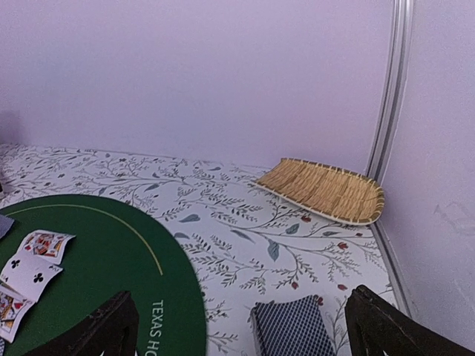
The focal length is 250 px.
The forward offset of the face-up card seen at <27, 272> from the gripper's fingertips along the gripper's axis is 8.5 cm.
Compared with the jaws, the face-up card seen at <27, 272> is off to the left.
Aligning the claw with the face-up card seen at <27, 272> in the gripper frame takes 25.8 cm to the left and 11.0 cm down.
